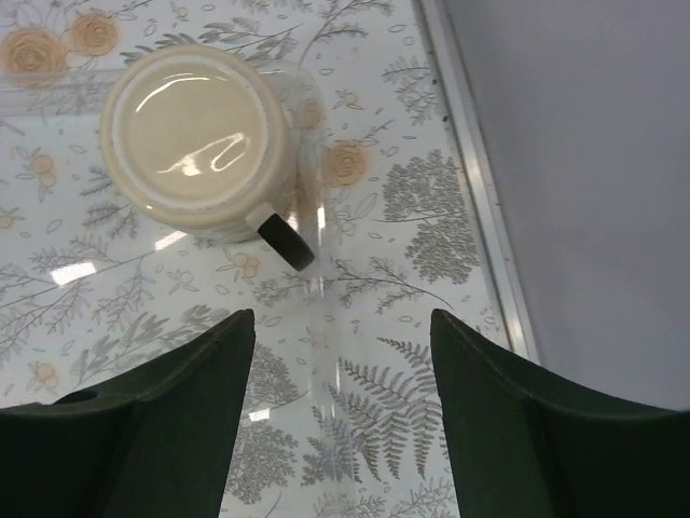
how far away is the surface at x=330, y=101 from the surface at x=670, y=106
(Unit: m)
0.182
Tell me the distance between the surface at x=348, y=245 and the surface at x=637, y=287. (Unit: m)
0.162
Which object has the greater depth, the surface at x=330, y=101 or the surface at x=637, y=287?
surface at x=330, y=101
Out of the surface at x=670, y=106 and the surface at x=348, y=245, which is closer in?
surface at x=670, y=106
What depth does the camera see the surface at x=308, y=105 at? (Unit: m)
0.275
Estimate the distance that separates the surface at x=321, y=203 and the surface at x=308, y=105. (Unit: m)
0.064
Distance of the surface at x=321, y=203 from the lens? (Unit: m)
0.277
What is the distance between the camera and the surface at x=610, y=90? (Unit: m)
0.190
